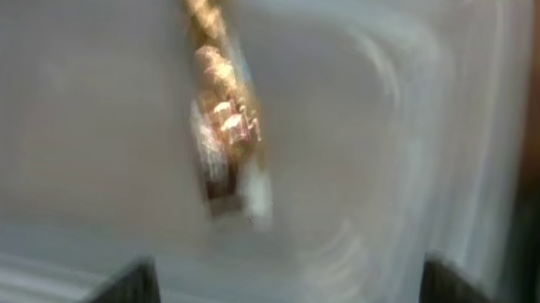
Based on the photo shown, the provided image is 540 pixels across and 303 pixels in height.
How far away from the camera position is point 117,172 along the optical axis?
27.2 centimetres

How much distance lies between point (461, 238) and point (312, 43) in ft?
0.509

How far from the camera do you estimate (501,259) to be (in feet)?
0.914

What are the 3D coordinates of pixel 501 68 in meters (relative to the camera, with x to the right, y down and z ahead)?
(0.159, -0.057, 0.295)

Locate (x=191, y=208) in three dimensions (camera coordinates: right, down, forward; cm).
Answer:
(-4.6, 3.3, 27.2)

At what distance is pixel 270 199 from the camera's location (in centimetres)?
27.5

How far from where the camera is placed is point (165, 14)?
28.1 cm

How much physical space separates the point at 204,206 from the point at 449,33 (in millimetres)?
191

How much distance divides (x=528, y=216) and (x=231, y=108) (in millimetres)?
201

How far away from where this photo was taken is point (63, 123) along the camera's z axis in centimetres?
27.3

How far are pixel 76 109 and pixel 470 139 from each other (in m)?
0.248

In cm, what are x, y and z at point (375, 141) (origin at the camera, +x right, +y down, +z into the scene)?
(6.7, -0.6, 28.1)

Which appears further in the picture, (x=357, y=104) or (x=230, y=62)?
(x=357, y=104)

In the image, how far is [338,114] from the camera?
282mm

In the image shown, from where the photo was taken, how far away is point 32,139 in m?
0.271

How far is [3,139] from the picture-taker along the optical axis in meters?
0.270

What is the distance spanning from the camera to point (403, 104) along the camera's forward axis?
0.284 metres

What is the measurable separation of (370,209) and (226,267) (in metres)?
0.093

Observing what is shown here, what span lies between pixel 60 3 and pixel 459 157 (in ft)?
0.885
